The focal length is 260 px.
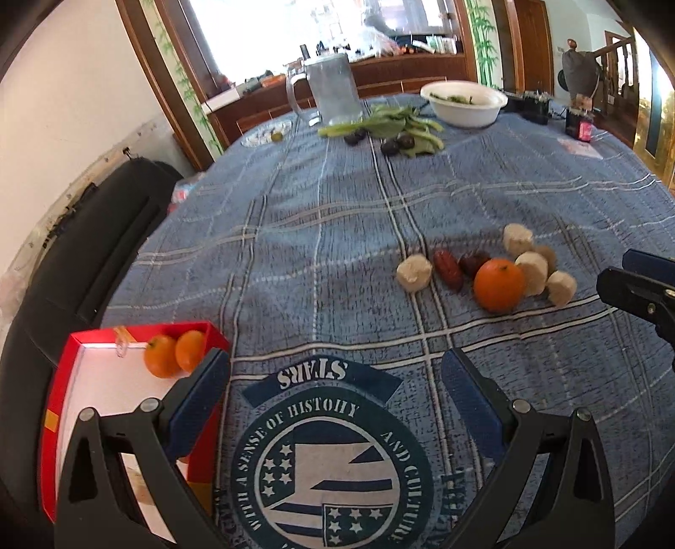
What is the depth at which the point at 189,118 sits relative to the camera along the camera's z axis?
1.09 metres

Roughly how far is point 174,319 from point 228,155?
1.361 ft

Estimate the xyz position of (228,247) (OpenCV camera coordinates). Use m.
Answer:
(-0.115, -0.034, 0.263)

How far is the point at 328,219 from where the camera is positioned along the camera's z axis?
0.24 m

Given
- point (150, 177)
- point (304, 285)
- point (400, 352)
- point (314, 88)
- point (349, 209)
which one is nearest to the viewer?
point (400, 352)

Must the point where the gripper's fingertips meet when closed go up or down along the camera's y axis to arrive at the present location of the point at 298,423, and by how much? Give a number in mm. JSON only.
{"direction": "down", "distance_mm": 50}

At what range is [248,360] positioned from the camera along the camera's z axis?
170 millimetres

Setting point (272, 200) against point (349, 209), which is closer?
point (349, 209)

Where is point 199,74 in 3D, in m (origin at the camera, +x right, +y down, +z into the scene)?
(-0.663, -0.999, 0.845)

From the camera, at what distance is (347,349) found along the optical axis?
15.6 cm

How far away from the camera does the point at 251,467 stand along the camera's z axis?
0.12 metres

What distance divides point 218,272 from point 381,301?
16.2 centimetres

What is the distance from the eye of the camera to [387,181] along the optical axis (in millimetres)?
266

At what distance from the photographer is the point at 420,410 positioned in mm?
122

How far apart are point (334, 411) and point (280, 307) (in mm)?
89

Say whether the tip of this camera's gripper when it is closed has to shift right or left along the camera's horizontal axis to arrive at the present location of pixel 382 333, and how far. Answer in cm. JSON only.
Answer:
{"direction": "right", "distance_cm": 3.0}

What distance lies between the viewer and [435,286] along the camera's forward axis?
0.17m

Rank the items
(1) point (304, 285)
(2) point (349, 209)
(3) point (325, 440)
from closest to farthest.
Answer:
(3) point (325, 440)
(1) point (304, 285)
(2) point (349, 209)

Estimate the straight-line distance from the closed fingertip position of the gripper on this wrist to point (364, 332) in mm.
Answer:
37

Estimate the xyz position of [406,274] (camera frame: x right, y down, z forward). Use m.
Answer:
(0.048, -0.003, 0.169)

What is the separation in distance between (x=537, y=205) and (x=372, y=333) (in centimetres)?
19.9

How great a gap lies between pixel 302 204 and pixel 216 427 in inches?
9.04

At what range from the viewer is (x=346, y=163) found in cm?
31.8

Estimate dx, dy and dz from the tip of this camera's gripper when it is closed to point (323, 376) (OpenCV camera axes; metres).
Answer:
(-0.006, 0.024, 0.016)

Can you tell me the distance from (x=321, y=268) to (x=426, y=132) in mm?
276

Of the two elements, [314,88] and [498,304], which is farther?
[314,88]

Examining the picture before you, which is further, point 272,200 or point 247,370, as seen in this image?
point 272,200
